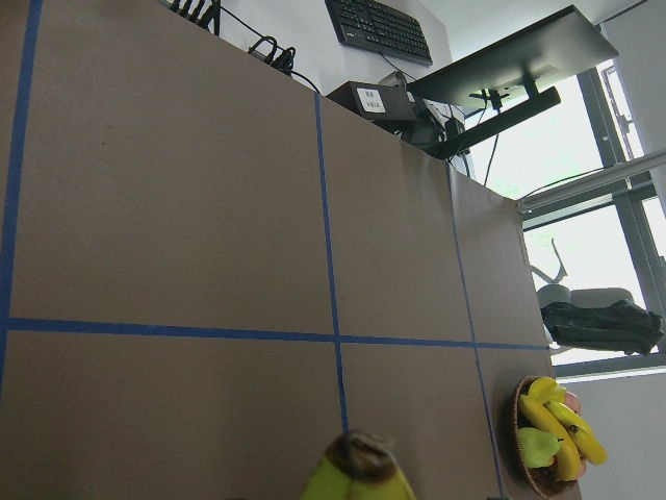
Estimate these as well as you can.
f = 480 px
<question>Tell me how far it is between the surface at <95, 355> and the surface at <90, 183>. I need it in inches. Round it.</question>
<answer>6 in.</answer>
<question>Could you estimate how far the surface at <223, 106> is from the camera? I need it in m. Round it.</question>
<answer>0.61 m.</answer>
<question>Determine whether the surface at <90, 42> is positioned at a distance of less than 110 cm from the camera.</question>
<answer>Yep.</answer>
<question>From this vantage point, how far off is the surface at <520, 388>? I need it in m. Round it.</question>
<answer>0.98 m.</answer>
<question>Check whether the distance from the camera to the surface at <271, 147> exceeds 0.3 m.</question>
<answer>Yep.</answer>
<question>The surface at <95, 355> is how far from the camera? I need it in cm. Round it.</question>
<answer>42 cm.</answer>
